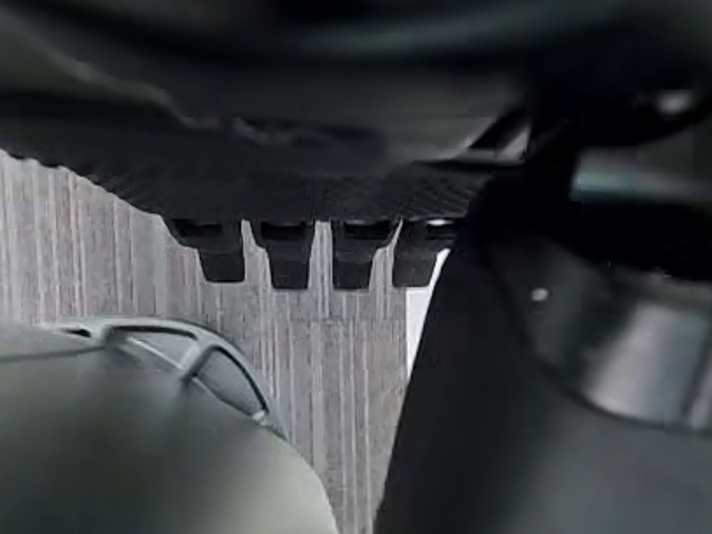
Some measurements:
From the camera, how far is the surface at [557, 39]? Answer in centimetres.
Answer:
Looks like 4.6 cm.
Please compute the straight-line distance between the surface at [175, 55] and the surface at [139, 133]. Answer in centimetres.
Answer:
About 1.4 cm apart.
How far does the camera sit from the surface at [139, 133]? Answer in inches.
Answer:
Maybe 2.3 in.
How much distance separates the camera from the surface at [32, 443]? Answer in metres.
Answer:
Roughly 0.076 m.
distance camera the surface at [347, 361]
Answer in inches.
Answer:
I'd say 22.5 in.
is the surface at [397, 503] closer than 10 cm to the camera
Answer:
Yes
